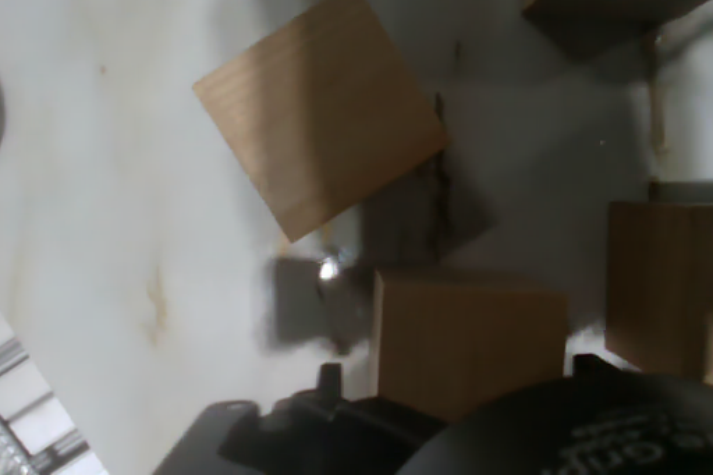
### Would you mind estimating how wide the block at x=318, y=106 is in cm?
About 5.9 cm

